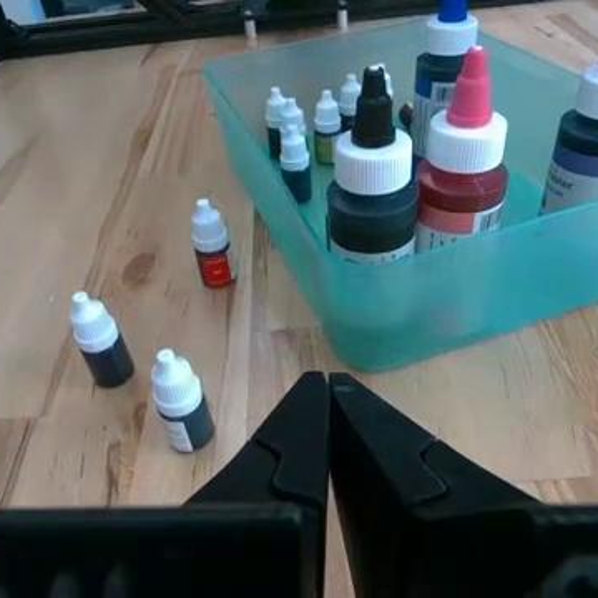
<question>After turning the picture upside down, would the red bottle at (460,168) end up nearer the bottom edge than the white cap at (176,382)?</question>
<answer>yes</answer>
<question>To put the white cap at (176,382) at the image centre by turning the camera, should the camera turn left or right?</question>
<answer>left</answer>
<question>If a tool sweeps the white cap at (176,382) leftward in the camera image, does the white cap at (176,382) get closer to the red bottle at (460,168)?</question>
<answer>no</answer>
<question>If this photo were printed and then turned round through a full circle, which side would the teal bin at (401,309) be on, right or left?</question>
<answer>right</answer>
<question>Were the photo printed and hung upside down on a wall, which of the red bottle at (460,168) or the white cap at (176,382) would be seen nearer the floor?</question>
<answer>the red bottle</answer>
